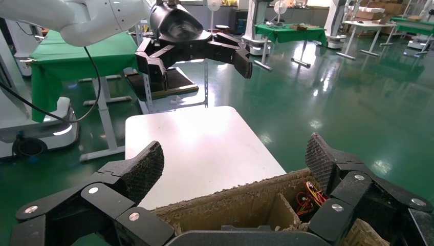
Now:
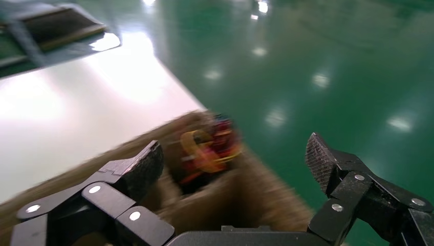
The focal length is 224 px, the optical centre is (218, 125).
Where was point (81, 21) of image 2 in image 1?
[183, 80]
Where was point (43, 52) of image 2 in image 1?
[151, 98]
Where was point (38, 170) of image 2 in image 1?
[160, 185]
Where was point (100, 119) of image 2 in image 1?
[204, 158]
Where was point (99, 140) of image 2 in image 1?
[203, 174]
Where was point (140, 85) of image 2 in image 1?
[234, 139]
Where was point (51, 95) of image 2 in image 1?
[169, 133]
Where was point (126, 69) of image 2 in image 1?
[223, 125]
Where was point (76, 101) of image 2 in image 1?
[186, 141]
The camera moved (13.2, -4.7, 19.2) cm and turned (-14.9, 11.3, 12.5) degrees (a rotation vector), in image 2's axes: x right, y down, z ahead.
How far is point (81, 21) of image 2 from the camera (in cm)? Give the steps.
In image 1: (183, 80)
Lens distortion: small
Without the rotation = (183, 80) rotated by (14.9, -11.3, -12.5) degrees = (113, 26)
Parallax in x = 113 - 81 = 32 px
Pixels from centre = 113 - 218 = -105 px
Depth = (focal length * move right - pixels from centre * move ahead) / parallax = (224 * 13.2 - (-105) * 19.2) / 32 = (2956.8 - (-2016)) / 32 = 4972.8 / 32 = 155.4 cm
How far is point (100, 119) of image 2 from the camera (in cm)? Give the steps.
In image 1: (204, 158)
Lens distortion: small
Without the rotation = (204, 158) rotated by (14.9, -11.3, -12.5) degrees = (160, 107)
Parallax in x = 160 - 100 = 60 px
Pixels from centre = 160 - 218 = -58 px
Depth = (focal length * move right - pixels from centre * move ahead) / parallax = (224 * 13.2 - (-58) * 19.2) / 60 = (2956.8 - (-1113.6)) / 60 = 4070.4 / 60 = 67.8 cm
